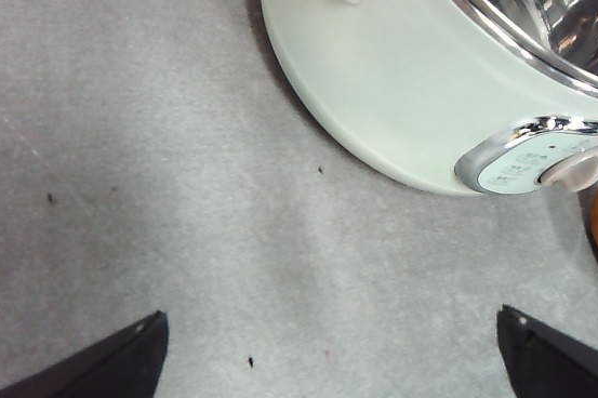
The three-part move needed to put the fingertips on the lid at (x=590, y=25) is 6.9 inches right, 3.2 inches up and 9.8 inches forward.
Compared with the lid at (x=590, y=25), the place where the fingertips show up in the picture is lower.
